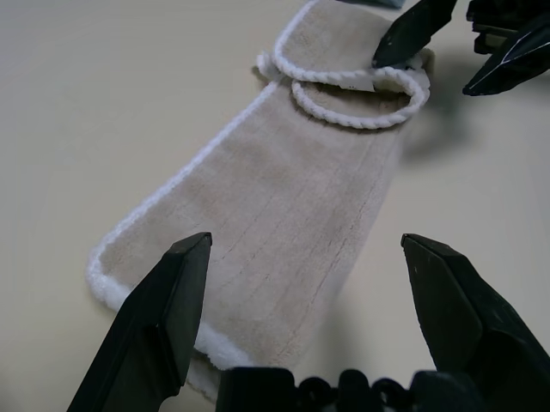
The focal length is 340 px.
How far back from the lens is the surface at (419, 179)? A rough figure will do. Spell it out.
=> Two hundred thirty-one millimetres
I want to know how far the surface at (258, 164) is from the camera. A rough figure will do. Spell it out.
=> Two hundred twenty-four millimetres
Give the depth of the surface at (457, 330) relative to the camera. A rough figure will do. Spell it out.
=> Eighty millimetres
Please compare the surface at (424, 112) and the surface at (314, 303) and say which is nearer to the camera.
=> The surface at (314, 303)
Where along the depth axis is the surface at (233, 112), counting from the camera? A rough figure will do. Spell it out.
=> Two hundred sixty millimetres
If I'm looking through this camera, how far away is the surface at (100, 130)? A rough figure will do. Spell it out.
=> Two hundred forty-two millimetres
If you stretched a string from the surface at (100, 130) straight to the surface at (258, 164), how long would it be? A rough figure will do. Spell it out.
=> One hundred nineteen millimetres
